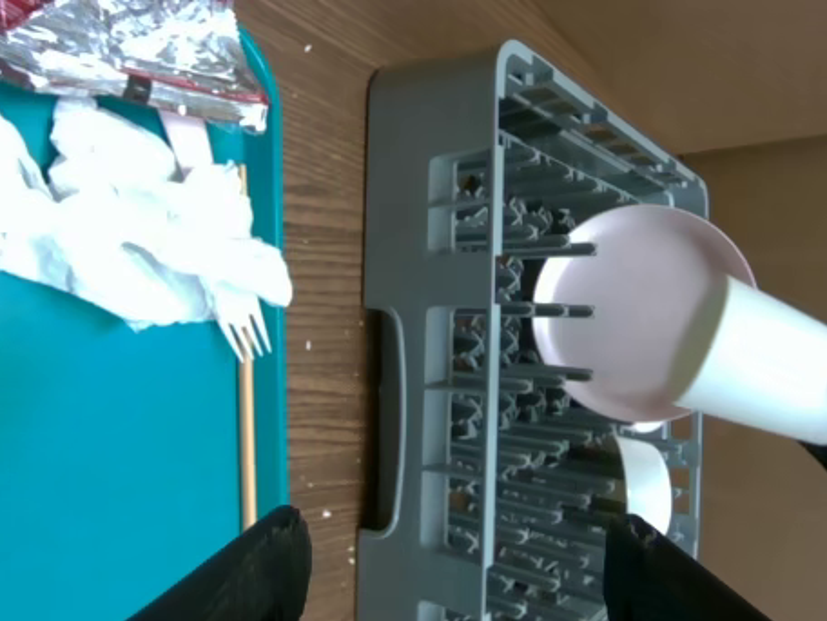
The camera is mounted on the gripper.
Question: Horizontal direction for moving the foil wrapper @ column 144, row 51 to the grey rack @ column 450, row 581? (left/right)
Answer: right

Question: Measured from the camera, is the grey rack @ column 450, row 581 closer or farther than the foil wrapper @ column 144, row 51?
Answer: farther

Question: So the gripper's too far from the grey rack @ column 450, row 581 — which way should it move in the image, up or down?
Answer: down

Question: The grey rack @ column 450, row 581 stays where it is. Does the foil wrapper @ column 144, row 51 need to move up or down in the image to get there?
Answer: down

